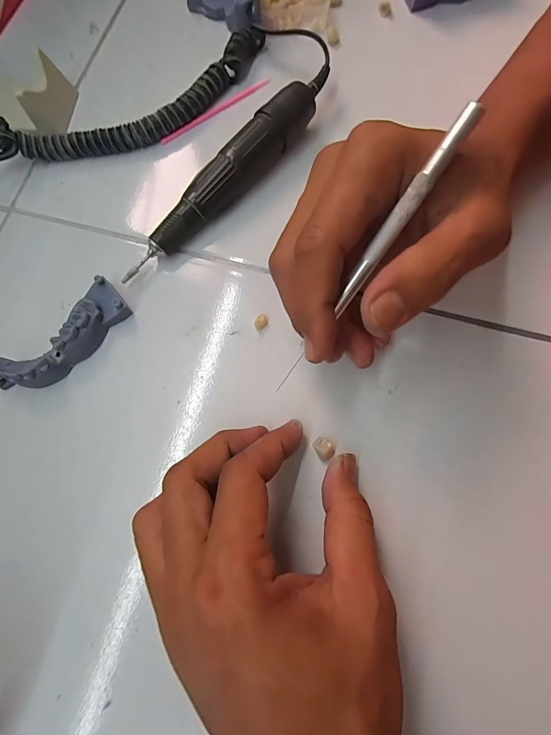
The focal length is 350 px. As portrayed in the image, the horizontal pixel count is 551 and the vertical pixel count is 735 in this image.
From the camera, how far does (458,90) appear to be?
1.126 ft

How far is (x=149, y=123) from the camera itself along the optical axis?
236 mm

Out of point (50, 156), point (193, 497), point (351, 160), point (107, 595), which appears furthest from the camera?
point (50, 156)

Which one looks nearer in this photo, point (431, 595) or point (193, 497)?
point (193, 497)

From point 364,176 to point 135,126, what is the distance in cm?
18.6

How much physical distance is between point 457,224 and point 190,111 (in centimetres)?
21.0

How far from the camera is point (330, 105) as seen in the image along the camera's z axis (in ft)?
0.83

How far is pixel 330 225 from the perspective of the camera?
138 mm

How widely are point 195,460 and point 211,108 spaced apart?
0.817 feet

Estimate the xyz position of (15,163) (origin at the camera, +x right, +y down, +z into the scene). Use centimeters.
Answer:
(-18.8, -14.8, 24.3)

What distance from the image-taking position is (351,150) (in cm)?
14.1

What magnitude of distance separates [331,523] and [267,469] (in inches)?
1.59

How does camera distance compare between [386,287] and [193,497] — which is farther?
[193,497]

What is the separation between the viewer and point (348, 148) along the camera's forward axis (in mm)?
142

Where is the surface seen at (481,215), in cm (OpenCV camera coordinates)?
(8.3, -6.2, 14.2)

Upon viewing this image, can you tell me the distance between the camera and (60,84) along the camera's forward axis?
0.808 feet

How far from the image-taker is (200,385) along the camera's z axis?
21.1cm

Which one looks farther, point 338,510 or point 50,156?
point 50,156

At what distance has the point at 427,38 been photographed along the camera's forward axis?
29.1 centimetres

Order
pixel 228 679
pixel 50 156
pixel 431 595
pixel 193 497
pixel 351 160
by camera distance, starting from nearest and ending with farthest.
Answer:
pixel 228 679 < pixel 351 160 < pixel 193 497 < pixel 431 595 < pixel 50 156

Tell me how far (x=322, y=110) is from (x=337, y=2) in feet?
0.36

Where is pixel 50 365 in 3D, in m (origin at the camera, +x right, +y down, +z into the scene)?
(-0.130, -0.001, 0.198)

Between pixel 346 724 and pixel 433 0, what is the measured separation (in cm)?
44.9
